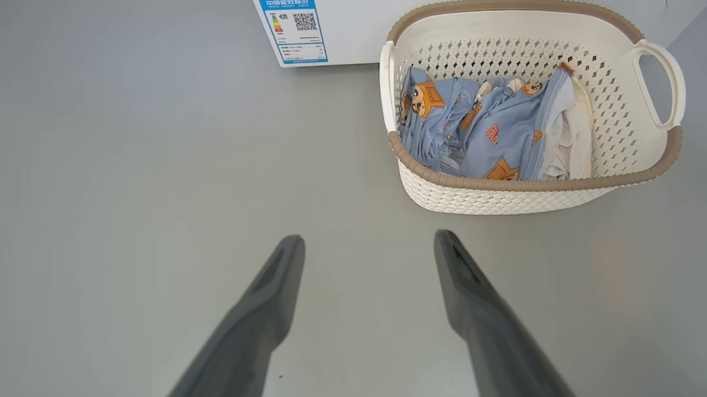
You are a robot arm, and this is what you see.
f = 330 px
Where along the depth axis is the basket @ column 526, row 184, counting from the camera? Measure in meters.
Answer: Looks like 0.266 meters.
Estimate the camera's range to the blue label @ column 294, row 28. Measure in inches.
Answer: Approximately 15.7 inches.
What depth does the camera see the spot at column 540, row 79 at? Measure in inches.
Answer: Its depth is about 15.8 inches.
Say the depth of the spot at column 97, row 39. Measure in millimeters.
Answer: Approximately 534 millimeters.
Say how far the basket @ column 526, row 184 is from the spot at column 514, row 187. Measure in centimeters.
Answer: I'd say 1.1 centimeters.
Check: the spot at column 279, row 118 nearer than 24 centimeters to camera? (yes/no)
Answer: No
